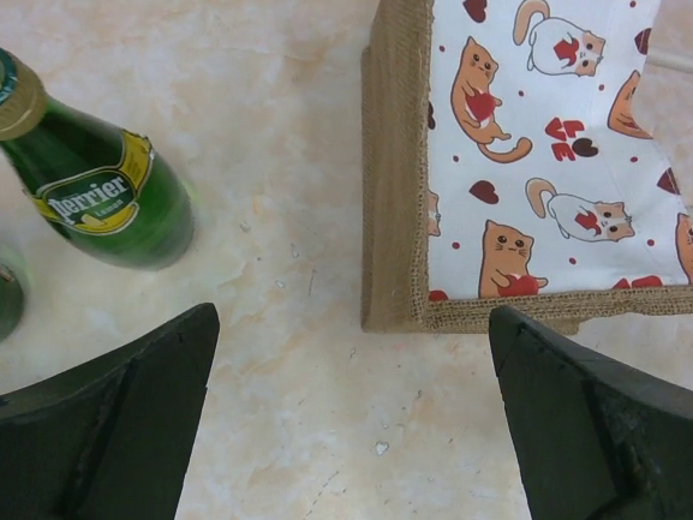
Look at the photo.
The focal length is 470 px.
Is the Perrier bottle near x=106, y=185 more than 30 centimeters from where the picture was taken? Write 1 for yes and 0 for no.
0
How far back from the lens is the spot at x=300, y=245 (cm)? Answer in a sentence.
I'd estimate 33.2 centimeters.
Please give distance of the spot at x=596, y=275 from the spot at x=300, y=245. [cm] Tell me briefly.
roughly 18.8 centimeters
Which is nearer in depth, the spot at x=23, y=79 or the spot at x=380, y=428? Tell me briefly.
Going with the spot at x=23, y=79.
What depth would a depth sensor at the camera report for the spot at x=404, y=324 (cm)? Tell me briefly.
Somewhere near 21.7 centimeters.
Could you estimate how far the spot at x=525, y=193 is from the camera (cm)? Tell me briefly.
Roughly 23.7 centimeters from the viewpoint.
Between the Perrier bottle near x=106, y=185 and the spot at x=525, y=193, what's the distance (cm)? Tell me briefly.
Approximately 19.7 centimeters.
